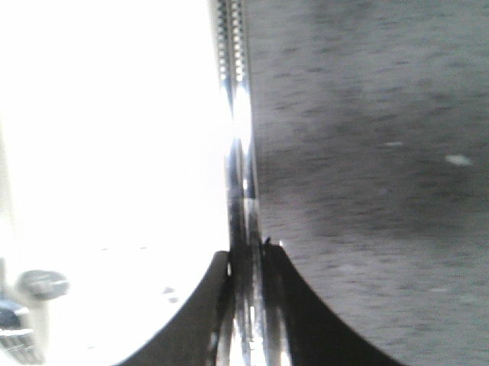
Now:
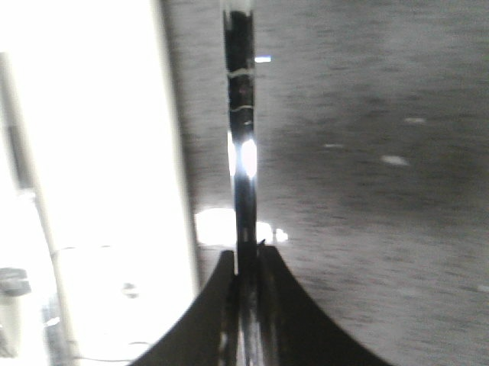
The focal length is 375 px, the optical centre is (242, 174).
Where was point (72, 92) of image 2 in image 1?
[114, 86]
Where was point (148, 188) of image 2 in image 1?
[192, 187]
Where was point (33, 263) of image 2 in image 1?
[66, 265]
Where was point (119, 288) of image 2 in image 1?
[160, 292]
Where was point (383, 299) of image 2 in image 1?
[439, 306]
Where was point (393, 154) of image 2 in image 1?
[454, 154]
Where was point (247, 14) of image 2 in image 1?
moved
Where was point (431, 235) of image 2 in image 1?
out of view
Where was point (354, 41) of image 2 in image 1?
[416, 35]
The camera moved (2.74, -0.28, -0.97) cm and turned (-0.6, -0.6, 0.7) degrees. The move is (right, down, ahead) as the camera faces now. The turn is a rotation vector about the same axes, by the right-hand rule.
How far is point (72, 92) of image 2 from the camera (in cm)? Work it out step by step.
Match in image 1: (114, 86)
Lens distortion: small
Corrected for the turn = (114, 86) rotated by (0.6, 0.6, -0.7) degrees = (117, 84)
Parallax in x = 117 − 72 = 45 px
Pixels from centre = 117 − 242 = -125 px
Depth = (focal length × move right − pixels from centre × move ahead) ÷ parallax = (375 × 2.74 − (-125) × (-0.97)) ÷ 45 = (1027.5 − 121.25) ÷ 45 = 906.25 ÷ 45 = 20.1 cm
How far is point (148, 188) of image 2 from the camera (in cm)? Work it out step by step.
Match in image 1: (192, 187)
Lens distortion: small
Corrected for the turn = (192, 187) rotated by (0.6, 0.6, -0.7) degrees = (196, 184)
Parallax in x = 196 − 148 = 48 px
Pixels from centre = 196 − 242 = -46 px
Depth = (focal length × move right − pixels from centre × move ahead) ÷ parallax = (375 × 2.74 − (-46) × (-0.97)) ÷ 48 = (1027.5 − 44.62) ÷ 48 = 982.88 ÷ 48 = 20.5 cm
